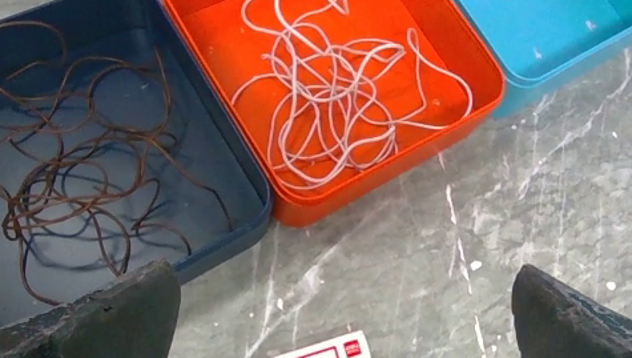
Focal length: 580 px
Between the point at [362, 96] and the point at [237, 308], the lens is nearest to the point at [237, 308].
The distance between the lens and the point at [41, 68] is 41.0 cm.
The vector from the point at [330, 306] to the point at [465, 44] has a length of 21.6 cm.
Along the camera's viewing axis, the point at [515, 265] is 41.6 cm out.
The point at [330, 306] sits 38.8 cm from the camera.
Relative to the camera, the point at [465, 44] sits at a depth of 42.5 cm.
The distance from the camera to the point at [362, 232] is 40.9 cm.
